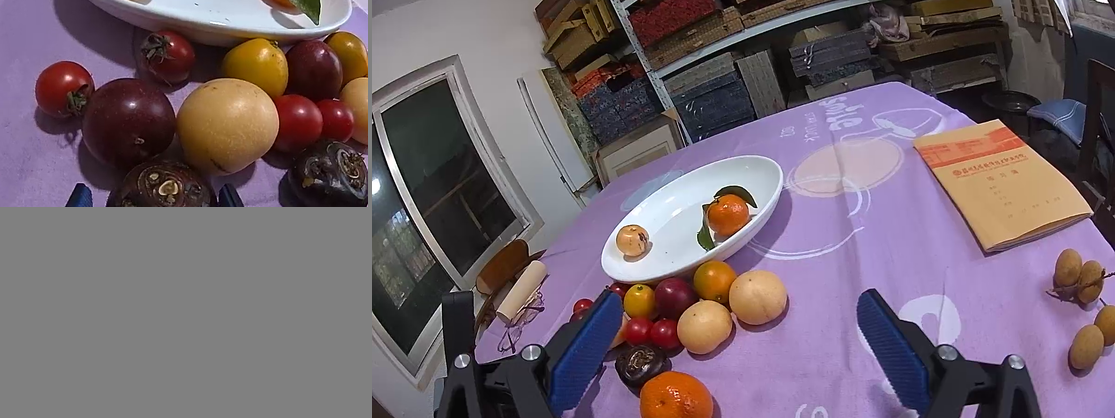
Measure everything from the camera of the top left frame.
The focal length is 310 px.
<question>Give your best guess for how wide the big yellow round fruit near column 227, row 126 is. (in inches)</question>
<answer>1.7 inches</answer>
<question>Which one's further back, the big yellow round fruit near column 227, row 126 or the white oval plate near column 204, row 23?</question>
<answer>The white oval plate</answer>
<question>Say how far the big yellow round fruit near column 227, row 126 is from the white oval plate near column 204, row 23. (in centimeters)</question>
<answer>6.7 centimeters</answer>
